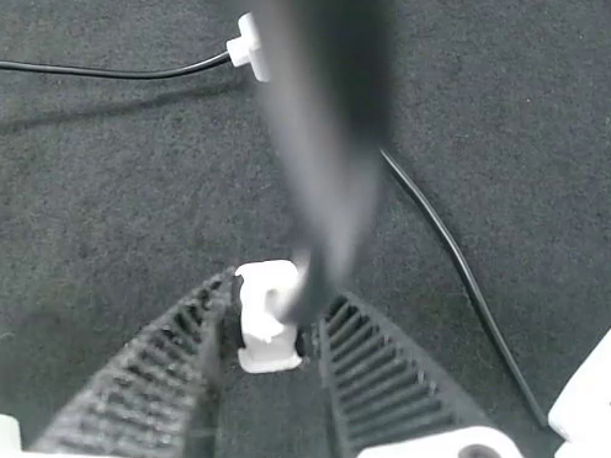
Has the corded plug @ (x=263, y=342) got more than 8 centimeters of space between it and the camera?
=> Yep.
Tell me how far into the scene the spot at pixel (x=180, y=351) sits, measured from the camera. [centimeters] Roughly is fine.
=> 10 centimeters.
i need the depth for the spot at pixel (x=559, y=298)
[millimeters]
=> 206 millimeters.
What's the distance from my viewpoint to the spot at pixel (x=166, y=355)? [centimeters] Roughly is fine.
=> 10 centimeters.
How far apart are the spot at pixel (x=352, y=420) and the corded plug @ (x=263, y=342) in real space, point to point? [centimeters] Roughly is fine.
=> 4 centimeters.
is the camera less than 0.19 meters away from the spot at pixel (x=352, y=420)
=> Yep.
